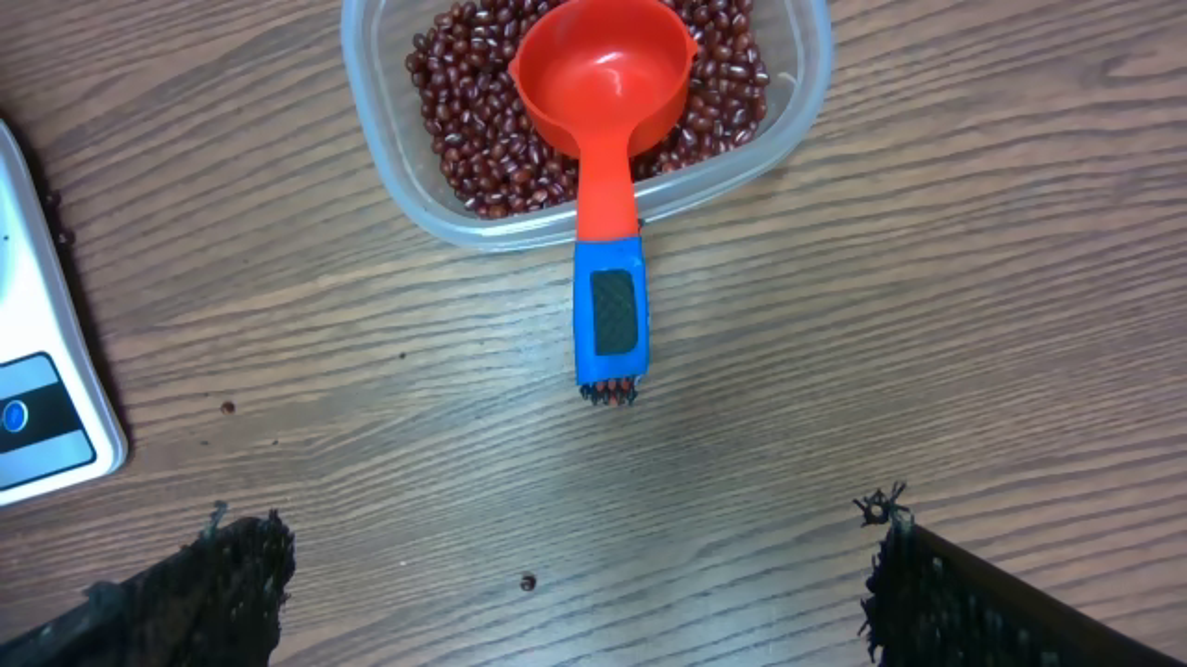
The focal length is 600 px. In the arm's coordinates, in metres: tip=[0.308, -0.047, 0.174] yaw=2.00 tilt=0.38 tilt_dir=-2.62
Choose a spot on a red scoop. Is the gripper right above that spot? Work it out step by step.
Red scoop: at (598, 84)
Spot straight below the gripper: (605, 387)
Offset right in the image ≈ -0.004 m
Offset up in the image ≈ 0.127 m
Image right, in the arm's axes = (cos(yaw), sin(yaw)) = (cos(2.00), sin(2.00)) = (-0.416, 0.909)
Image up, in the arm's axes = (-sin(yaw), cos(yaw)) = (-0.909, -0.416)
Move = offset right * image right + offset up * image up = -0.004 * (-0.416, 0.909) + 0.127 * (-0.909, -0.416) = (-0.114, -0.056) m
Goal = tip + move = (0.308, -0.047) + (-0.114, -0.056) = (0.194, -0.103) m
Length of the move = sqrt((-0.114)^2 + (-0.056)^2) = 0.127 m
Lined up (within 0.02 m)? 0.127 >= 0.02, so no
